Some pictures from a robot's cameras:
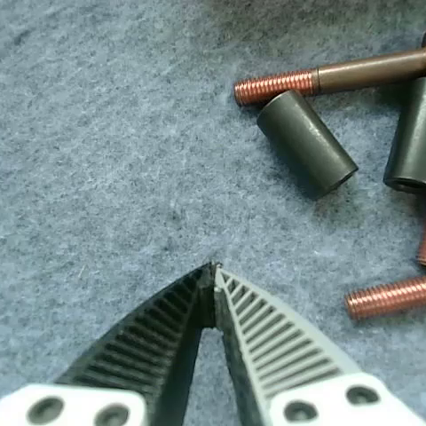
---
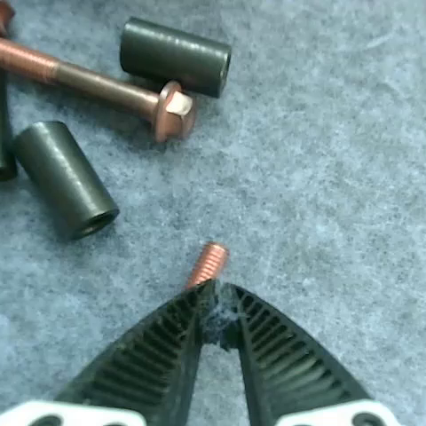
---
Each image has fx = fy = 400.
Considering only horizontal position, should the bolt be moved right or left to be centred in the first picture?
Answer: left
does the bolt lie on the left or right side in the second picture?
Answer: left
